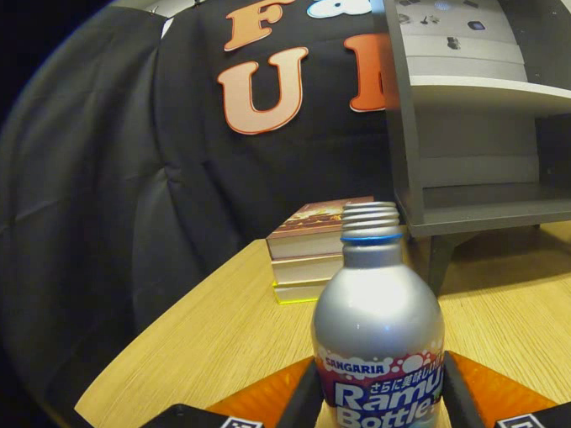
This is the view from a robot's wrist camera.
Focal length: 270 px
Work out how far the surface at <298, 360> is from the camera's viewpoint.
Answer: Roughly 28.5 centimetres from the viewpoint.
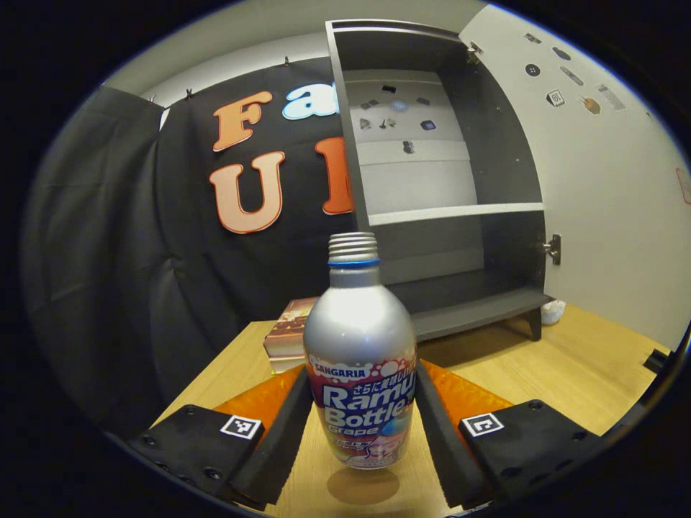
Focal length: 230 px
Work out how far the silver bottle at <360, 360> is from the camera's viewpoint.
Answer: Roughly 9.5 centimetres from the viewpoint.
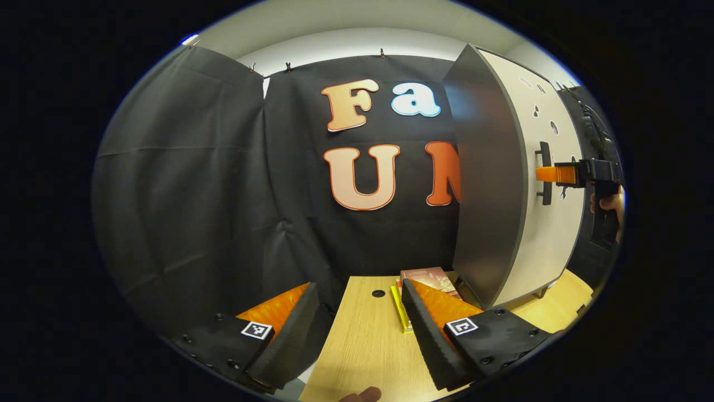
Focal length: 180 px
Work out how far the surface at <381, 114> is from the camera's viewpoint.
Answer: Roughly 72.9 centimetres from the viewpoint.
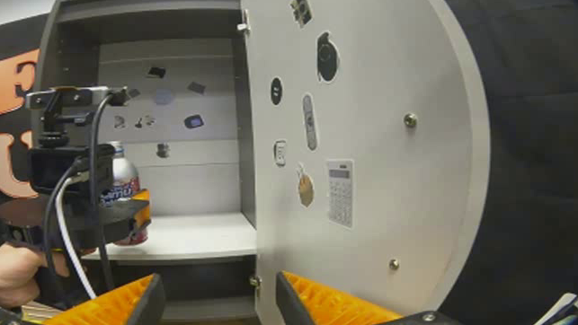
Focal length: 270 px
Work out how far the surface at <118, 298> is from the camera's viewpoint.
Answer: Roughly 9.2 centimetres from the viewpoint.
